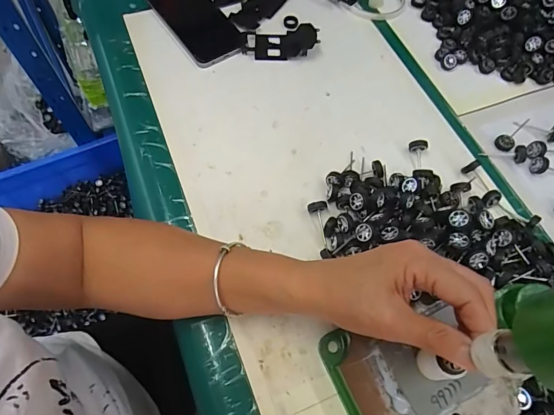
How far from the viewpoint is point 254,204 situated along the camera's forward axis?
397 millimetres

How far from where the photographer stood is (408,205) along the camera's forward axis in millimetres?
374

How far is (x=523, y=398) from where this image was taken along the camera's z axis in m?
0.312

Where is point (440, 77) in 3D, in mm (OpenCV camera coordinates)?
(209, -167, 494)

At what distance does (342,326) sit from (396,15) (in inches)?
18.29

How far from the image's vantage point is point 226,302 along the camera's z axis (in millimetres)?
300

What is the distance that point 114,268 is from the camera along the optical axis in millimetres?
295

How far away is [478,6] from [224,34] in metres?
0.346

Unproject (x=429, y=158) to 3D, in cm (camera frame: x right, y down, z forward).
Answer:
(17.0, -5.5, 42.9)

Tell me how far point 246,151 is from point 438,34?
32.4cm

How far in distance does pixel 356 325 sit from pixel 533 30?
47.7cm

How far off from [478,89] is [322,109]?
0.671ft

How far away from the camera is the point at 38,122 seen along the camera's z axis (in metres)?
1.020

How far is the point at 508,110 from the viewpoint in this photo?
1.557 ft

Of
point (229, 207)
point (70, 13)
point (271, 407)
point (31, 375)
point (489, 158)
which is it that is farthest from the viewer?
point (70, 13)

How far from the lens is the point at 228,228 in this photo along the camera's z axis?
1.269 ft

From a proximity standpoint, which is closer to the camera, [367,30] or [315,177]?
[315,177]

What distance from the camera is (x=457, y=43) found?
20.10 inches

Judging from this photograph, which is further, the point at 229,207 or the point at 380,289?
the point at 229,207

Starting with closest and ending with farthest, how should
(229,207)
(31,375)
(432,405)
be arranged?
(31,375)
(432,405)
(229,207)

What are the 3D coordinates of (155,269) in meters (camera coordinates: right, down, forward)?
(-0.096, 0.049, 0.296)

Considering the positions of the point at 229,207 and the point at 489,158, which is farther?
the point at 489,158

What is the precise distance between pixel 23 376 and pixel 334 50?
1.532 ft
